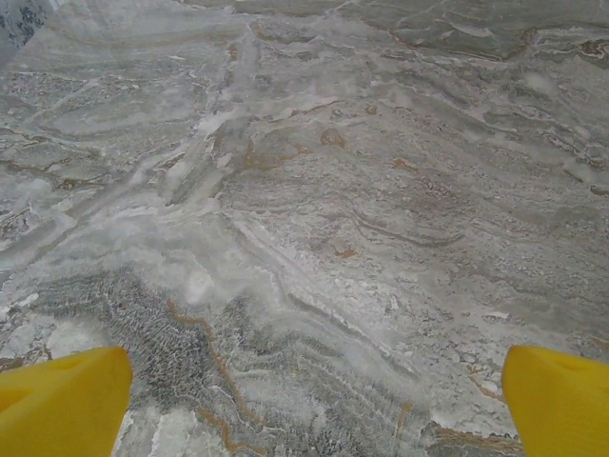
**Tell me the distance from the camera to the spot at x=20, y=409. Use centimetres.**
6.3

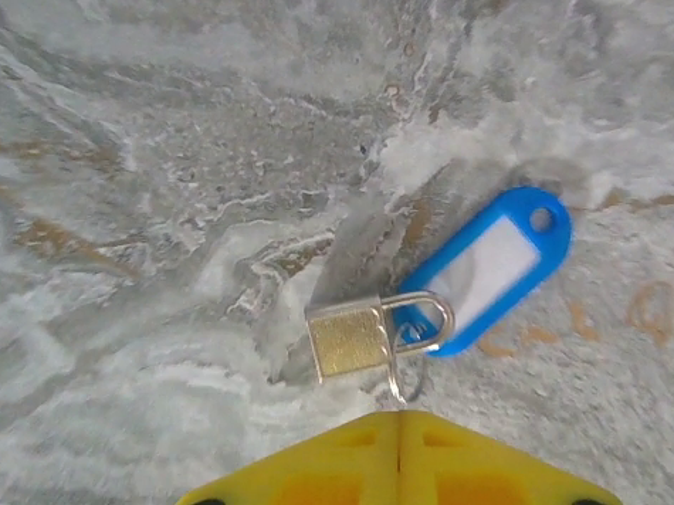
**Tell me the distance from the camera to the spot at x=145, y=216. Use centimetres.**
12.7

